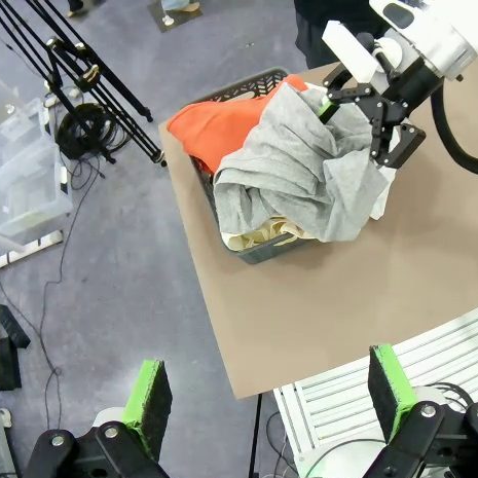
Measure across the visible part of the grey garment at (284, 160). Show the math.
True size ≈ 21.0 cm
Opposite edges: (225, 156), (377, 168)
Size in pixels = sqrt((377 - 225)^2 + (168 - 156)^2) = 152 px
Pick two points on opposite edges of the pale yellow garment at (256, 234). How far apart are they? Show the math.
True size ≈ 11.0 cm
Opposite edges: (224, 241), (298, 227)
Size in pixels = sqrt((298 - 224)^2 + (241 - 227)^2) = 75 px
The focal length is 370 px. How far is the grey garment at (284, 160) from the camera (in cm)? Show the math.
Depth = focal length * true size / size in pixels = 370 * 21.0 / 152 = 51.1 cm
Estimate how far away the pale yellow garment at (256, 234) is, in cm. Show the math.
Depth = focal length * true size / size in pixels = 370 * 11.0 / 75 = 54.3 cm
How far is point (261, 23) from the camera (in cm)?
191.7
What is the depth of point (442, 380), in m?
0.696
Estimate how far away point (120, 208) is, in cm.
173.9
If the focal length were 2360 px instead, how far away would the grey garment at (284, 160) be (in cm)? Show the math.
Depth = focal length * true size / size in pixels = 2360 * 21.0 / 152 = 326.1 cm
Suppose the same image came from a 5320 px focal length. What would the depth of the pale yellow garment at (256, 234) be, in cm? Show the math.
Depth = focal length * true size / size in pixels = 5320 * 11.0 / 75 = 780.3 cm
